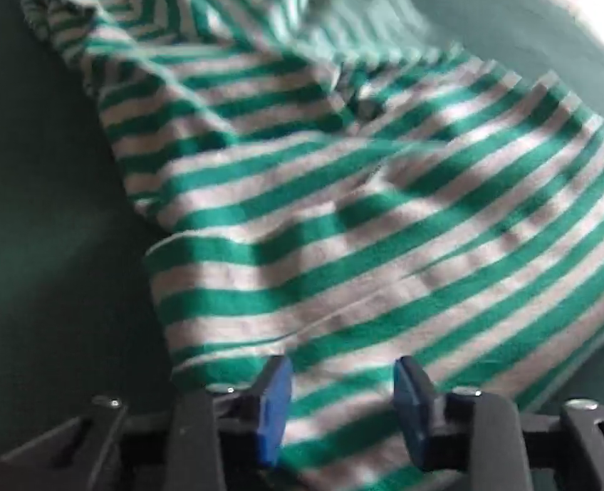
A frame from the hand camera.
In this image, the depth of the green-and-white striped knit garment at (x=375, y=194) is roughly 22 centimetres.
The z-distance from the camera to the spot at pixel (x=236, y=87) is 25 centimetres.
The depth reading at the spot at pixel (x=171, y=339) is 17 centimetres.
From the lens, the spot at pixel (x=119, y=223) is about 22 centimetres away.
